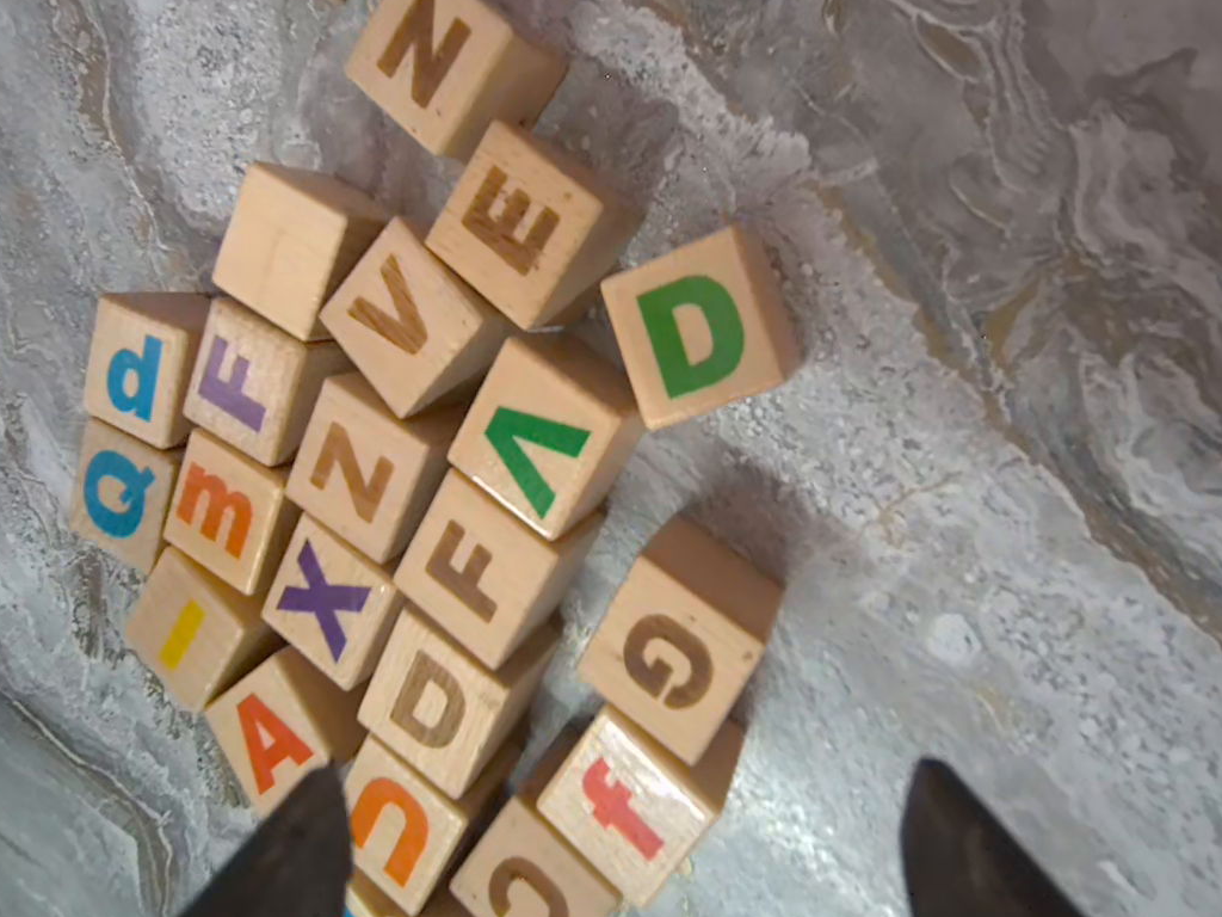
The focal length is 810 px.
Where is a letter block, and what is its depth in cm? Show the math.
Position in the image: (450, 72)
Endpoints: (402, 127), (492, 8)
Span in pixels = sqrt((492 - 402)^2 + (127 - 8)^2) = 149 px
Real span: about 2.9 cm
Depth = focal length * real span / span in pixels = 810 * 2.9 / 149 = 15.8 cm
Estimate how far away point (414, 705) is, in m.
0.179
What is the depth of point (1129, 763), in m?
0.161
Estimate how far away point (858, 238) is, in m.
0.171
